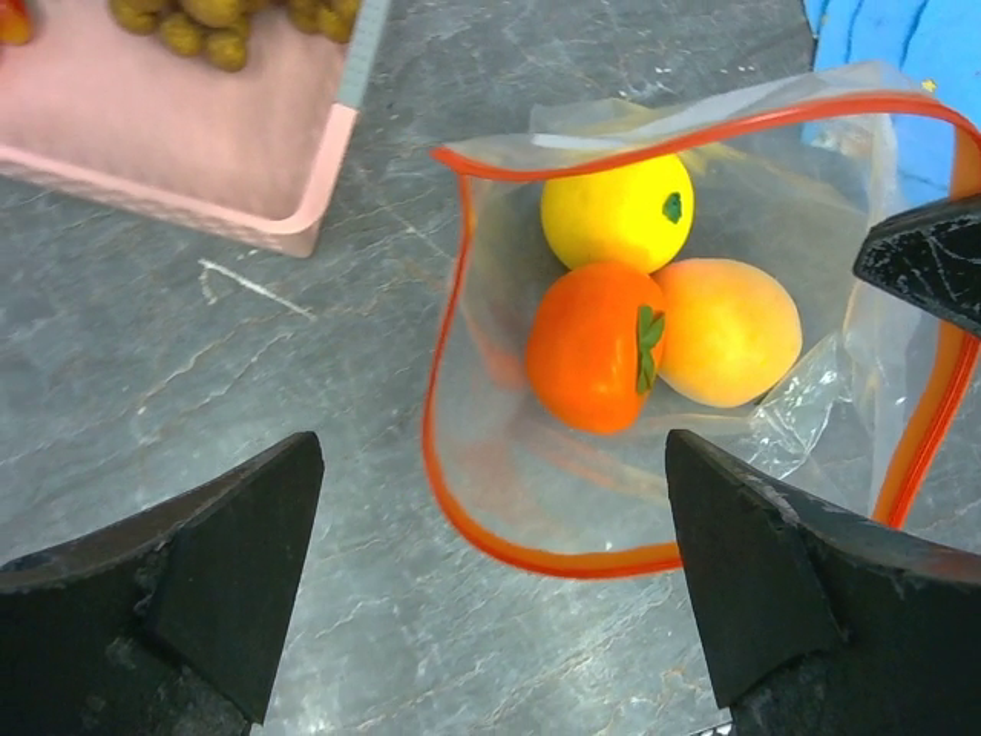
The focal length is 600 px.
- If I tell the robot to shift its gripper rightward in the camera frame, will that help it reach the round yellow-orange fruit located at [733, 341]?
= yes
- If the round yellow-orange fruit located at [733, 341] had to be moved to sit on the centre marker, should it go left or right?
= left
- If the robot turned its wrist camera as little as possible so that the pink basket located at [114, 121] just slipped out of view, would it turn right or left?
= right
